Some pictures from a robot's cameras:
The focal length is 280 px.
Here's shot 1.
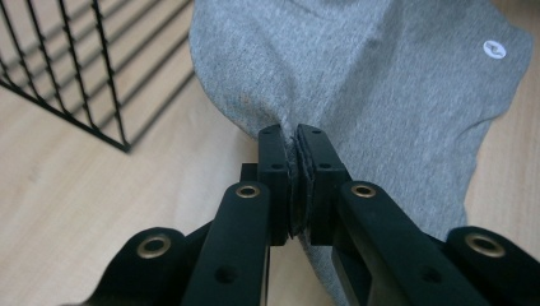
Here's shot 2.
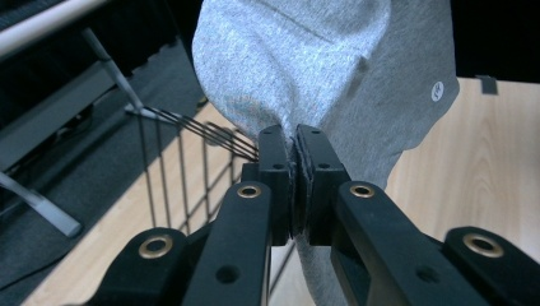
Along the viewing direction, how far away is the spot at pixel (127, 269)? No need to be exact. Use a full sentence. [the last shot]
The camera sees the spot at pixel (127, 269) at a depth of 5 centimetres.

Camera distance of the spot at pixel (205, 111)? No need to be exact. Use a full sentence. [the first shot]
The spot at pixel (205, 111) appears at a camera distance of 21 centimetres.

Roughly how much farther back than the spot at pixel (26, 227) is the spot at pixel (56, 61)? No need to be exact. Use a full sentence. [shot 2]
Subtracting the depth of the spot at pixel (26, 227) from that of the spot at pixel (56, 61) gives 28 centimetres.

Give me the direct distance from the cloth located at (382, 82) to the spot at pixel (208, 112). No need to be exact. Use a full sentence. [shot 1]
Between the cloth located at (382, 82) and the spot at pixel (208, 112), the distance is 13 centimetres.

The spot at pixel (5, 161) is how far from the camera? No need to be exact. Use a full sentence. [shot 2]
The spot at pixel (5, 161) has a depth from the camera of 126 centimetres.

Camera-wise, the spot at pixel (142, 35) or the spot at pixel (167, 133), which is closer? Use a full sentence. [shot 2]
Between the spot at pixel (142, 35) and the spot at pixel (167, 133), the lens is nearest to the spot at pixel (167, 133).

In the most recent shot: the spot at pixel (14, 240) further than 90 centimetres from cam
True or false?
true

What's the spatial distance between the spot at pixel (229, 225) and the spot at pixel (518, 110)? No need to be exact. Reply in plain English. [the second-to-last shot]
Straight-line distance, the spot at pixel (229, 225) to the spot at pixel (518, 110): 24 centimetres.

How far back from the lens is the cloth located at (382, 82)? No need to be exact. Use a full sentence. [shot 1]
The cloth located at (382, 82) has a depth from the camera of 20 centimetres.

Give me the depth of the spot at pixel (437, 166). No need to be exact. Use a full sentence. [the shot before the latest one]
Along the camera's viewing axis, the spot at pixel (437, 166) is 18 centimetres out.

